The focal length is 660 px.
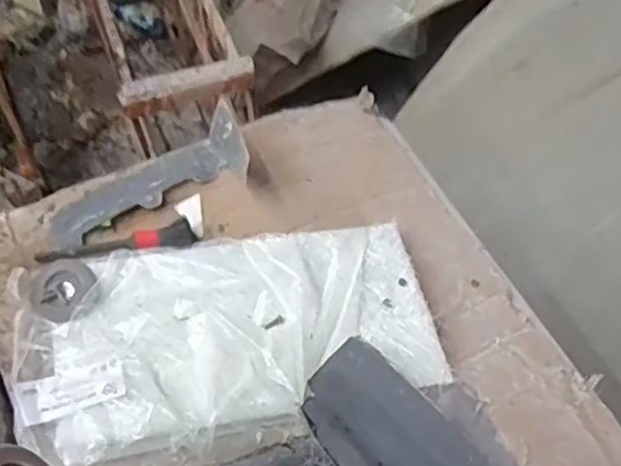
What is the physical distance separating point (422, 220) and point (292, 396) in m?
0.39

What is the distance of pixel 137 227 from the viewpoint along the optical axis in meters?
1.01

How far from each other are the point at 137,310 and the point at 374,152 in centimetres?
47.8

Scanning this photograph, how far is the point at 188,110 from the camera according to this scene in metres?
2.20

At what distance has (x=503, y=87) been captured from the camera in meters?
1.80

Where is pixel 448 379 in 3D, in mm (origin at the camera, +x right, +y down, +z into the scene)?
(186, 201, 875)

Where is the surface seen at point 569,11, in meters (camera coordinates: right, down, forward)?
(0.605, -0.502, 1.676)

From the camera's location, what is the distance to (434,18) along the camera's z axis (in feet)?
6.75

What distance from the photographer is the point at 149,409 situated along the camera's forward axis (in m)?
0.79

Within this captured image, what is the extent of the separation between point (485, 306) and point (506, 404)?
0.17 meters

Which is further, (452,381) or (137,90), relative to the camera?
(137,90)

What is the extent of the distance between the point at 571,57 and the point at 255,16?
907 mm

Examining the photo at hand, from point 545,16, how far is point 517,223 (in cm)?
53.5

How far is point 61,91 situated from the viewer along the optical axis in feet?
7.40

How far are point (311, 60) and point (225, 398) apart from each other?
158.0 cm

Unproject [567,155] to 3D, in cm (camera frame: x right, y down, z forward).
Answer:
(54.5, -15.3, 146.5)

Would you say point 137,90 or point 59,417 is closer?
point 59,417

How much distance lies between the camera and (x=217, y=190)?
1.07 m

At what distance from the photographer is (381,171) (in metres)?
1.11

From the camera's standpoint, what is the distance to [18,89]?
238.6cm
